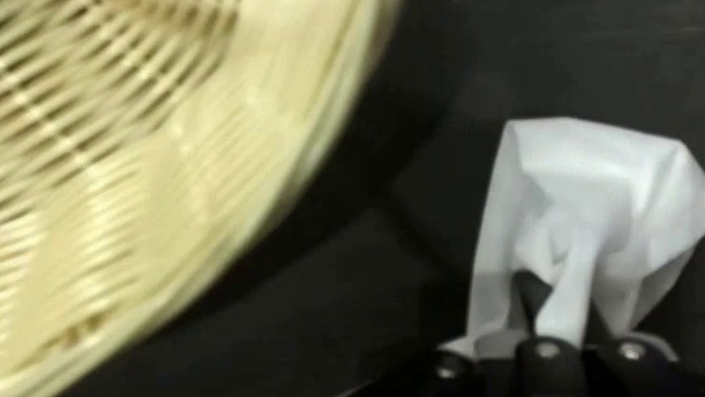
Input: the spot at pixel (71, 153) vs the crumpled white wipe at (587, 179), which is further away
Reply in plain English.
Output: When the spot at pixel (71, 153) and the crumpled white wipe at (587, 179) are compared by camera distance, the farther is the spot at pixel (71, 153).
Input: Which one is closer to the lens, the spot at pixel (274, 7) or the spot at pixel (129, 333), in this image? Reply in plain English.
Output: For the spot at pixel (274, 7) versus the spot at pixel (129, 333), closer to the camera is the spot at pixel (129, 333).
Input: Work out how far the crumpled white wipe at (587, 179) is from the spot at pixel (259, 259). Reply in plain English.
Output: Going straight from the crumpled white wipe at (587, 179) to the spot at pixel (259, 259) covers 0.082 meters.
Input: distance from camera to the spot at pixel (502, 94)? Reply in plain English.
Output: From the viewpoint of this photo, the spot at pixel (502, 94) is 0.165 meters away.
